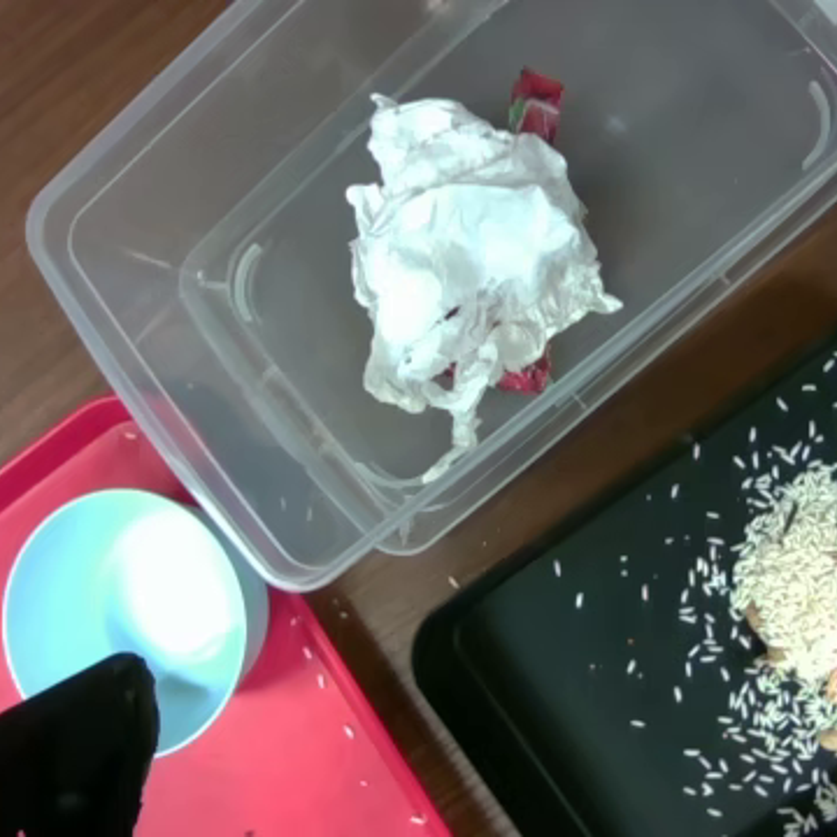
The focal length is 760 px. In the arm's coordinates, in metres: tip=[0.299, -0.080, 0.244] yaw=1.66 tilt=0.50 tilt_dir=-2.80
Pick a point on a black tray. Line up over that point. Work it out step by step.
Black tray: pixel (587, 775)
Where the gripper would land: (593, 521)
Error right in the image ~ -0.002 m
Error up in the image ~ -0.116 m
Image right, in the arm's axes = (cos(yaw), sin(yaw)) = (cos(1.66), sin(1.66)) = (-0.089, 0.996)
Image up, in the arm's axes = (-sin(yaw), cos(yaw)) = (-0.996, -0.089)
Move = error right * image right + error up * image up = -0.002 * (-0.089, 0.996) + (-0.116) * (-0.996, -0.089) = (0.116, 0.008) m
Goal = tip + move = (0.299, -0.080) + (0.116, 0.008) = (0.415, -0.072) m
Distance to move = sqrt(0.116**2 + 0.008**2) = 0.116 m
Already lined up (within 0.02 m)? 0.116 >= 0.02, so no
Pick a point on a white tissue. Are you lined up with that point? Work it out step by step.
White tissue: pixel (473, 247)
Where the gripper would land: (593, 521)
Error right in the image ~ -0.048 m
Error up in the image ~ 0.116 m
Image right, in the arm's axes = (cos(yaw), sin(yaw)) = (cos(1.66), sin(1.66)) = (-0.089, 0.996)
Image up, in the arm's axes = (-sin(yaw), cos(yaw)) = (-0.996, -0.089)
Move = error right * image right + error up * image up = -0.048 * (-0.089, 0.996) + 0.116 * (-0.996, -0.089) = (-0.111, -0.058) m
Goal = tip + move = (0.299, -0.080) + (-0.111, -0.058) = (0.188, -0.138) m
Distance to move = sqrt((-0.111)**2 + (-0.058)**2) = 0.125 m
Lined up (within 0.02 m)? 0.125 >= 0.02, so no
